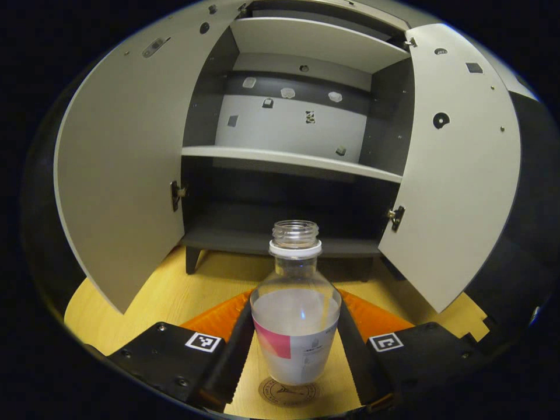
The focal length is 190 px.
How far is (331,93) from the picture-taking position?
18.71 inches

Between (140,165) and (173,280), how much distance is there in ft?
1.000

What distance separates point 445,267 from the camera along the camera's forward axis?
0.180 metres

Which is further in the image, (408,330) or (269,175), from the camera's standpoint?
(269,175)

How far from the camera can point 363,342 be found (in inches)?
2.47

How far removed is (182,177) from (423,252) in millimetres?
451

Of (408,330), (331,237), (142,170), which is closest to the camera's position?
(408,330)

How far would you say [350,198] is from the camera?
1.857 feet

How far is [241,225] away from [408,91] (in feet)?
1.798

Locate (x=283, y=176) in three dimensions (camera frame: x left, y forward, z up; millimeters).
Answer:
(-9, 543, 113)

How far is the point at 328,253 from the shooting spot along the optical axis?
1.092 ft

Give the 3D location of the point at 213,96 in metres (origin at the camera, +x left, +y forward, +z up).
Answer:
(0.187, 0.389, 0.343)

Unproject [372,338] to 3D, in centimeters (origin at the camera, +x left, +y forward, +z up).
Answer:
(-4.2, 6.1, -7.0)

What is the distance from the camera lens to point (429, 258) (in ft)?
0.712

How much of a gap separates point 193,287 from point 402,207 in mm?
468

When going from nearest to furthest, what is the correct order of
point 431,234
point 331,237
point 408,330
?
1. point 408,330
2. point 431,234
3. point 331,237

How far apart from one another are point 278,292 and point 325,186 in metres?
0.501

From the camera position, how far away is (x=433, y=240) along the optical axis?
0.218 meters

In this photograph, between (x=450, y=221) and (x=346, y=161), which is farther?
(x=346, y=161)

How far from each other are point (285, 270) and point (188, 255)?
0.348 meters

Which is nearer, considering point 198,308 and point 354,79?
point 198,308

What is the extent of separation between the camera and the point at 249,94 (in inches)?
18.79

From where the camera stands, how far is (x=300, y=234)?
0.101 m
